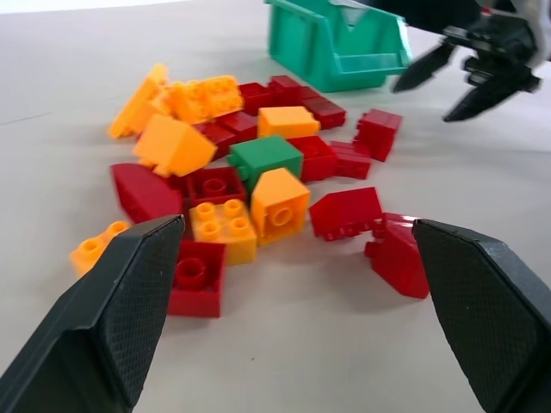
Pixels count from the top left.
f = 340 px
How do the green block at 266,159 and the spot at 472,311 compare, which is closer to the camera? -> The spot at 472,311
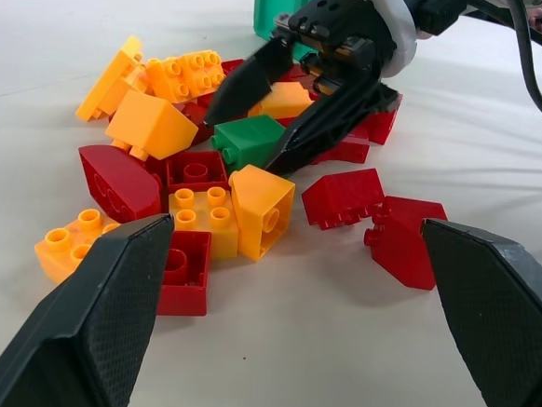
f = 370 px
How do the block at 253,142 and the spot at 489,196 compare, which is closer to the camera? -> The block at 253,142
